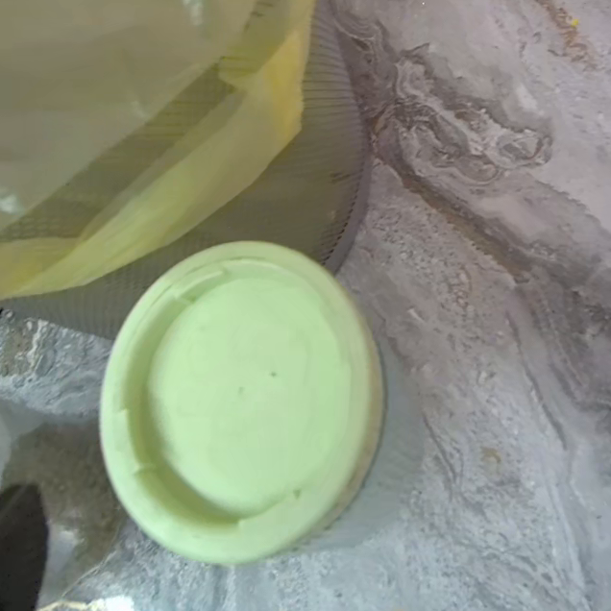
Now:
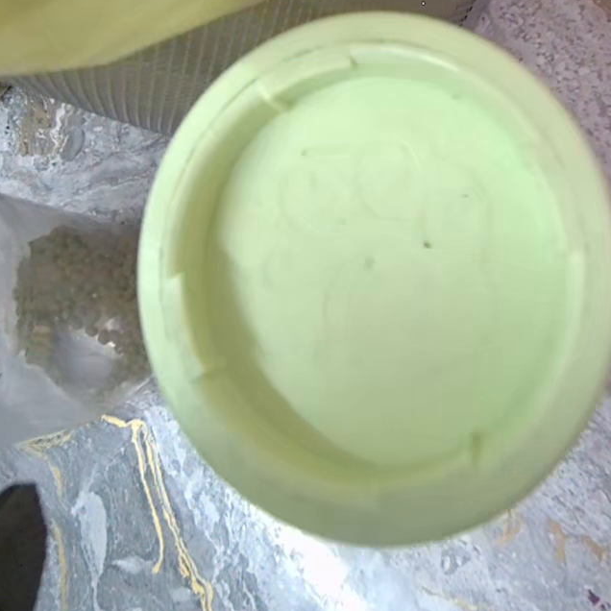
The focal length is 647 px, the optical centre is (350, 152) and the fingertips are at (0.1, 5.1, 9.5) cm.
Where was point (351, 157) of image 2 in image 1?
[228, 327]
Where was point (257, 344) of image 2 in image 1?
[173, 450]
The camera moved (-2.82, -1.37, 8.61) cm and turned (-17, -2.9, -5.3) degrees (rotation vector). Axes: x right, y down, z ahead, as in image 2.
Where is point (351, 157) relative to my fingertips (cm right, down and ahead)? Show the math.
Match in image 1: (228, 327)
Lens distortion: small
Corrected for the turn = (228, 327) rotated by (17, 2.9, 5.3) degrees = (259, 121)
Shift in x = 259 - 351 = -92 px
Pixels from centre = 259 - 350 = -91 px
Depth = (focal length · move right - pixels from centre · move ahead) / shift = (647 · (-2.82) - (-91) · 8.61) / (-92) = (-1824.54 - (-783.51)) / (-92) = -1041.03 / (-92) = 11.3 cm
Right of the camera = (x - centre x) · depth / focal length = (351 - 350) · 11.3 / 647 = 0.0 cm
Down from the camera = (y - centre y) · depth / focal length = (157 - 152) · 11.3 / 647 = 0.1 cm
From the fingertips = (right, down, depth) - fingertips = (0.0, 0.1, 11.3) - (0.1, 5.1, 9.5) = (-0.1, -5.0, 1.8) cm
Between the fingers? no
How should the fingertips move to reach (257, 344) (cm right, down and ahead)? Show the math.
Match in image 1: (173, 450)
Lens distortion: small, but non-square pixels can throw off triangulation
Depth ≈ 10.8 cm
Right of the camera ≈ -1.5 cm
Down from the camera ≈ 3.0 cm
From the fingertips = (right, down, depth) - fingertips = (-1.5, 3.0, 10.8) - (0.1, 5.1, 9.5) = (-1.6, -2.1, 1.3) cm
Between the fingers? no
